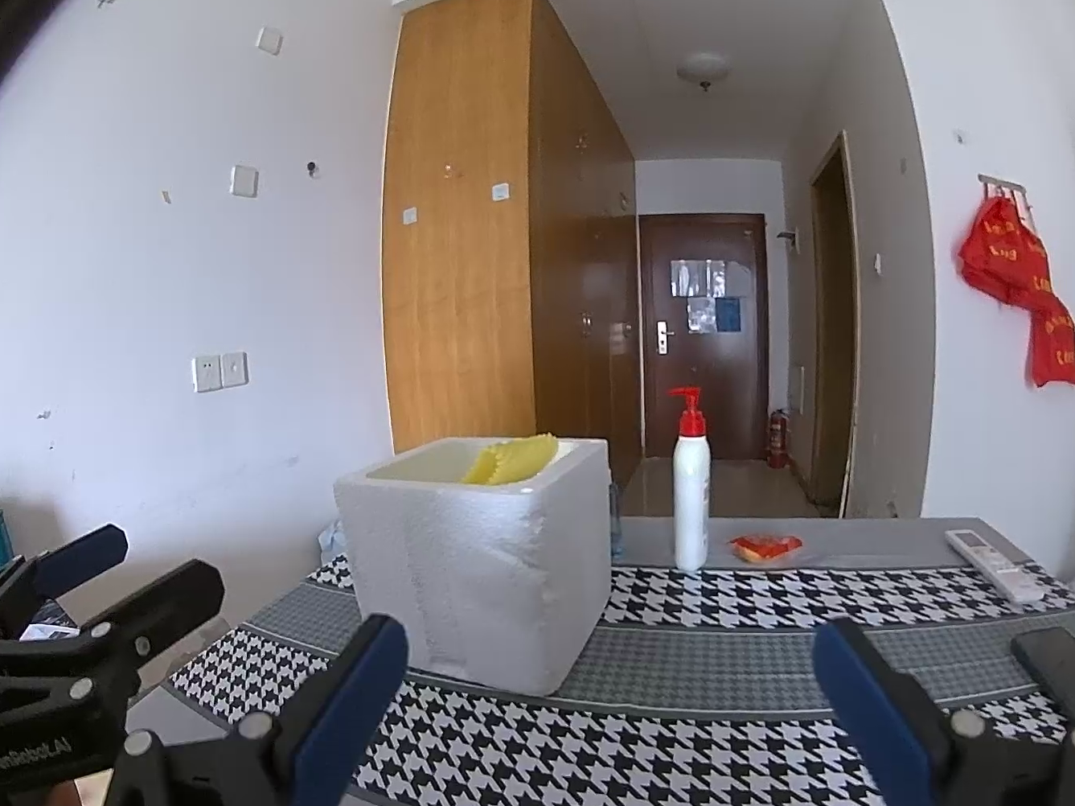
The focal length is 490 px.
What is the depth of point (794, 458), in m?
3.498
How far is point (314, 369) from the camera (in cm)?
129.7
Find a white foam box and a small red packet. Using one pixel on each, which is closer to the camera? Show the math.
White foam box: at (494, 577), depth ≈ 31.7 cm
Small red packet: at (753, 548), depth ≈ 54.4 cm
Depths: 31.7 < 54.4
Closer to the camera: white foam box
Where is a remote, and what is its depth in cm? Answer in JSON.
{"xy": [1008, 577], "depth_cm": 40.4}
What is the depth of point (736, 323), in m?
3.732
